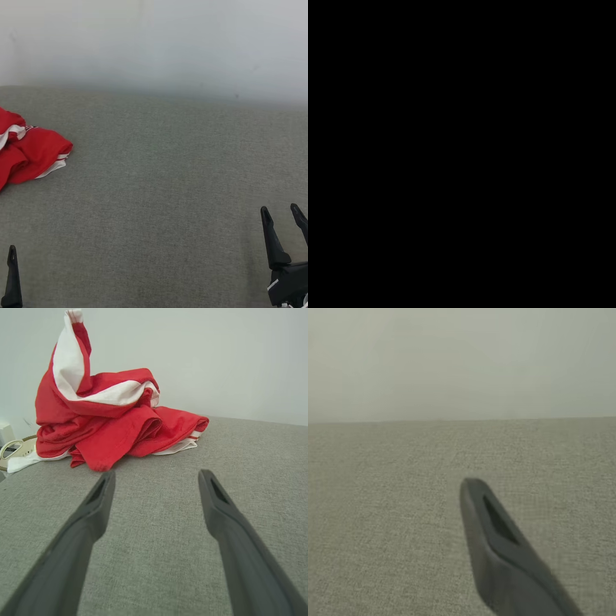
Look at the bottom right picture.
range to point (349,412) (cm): 60.2
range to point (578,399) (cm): 53.1
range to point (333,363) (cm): 56.6
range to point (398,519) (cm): 27.0
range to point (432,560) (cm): 23.7
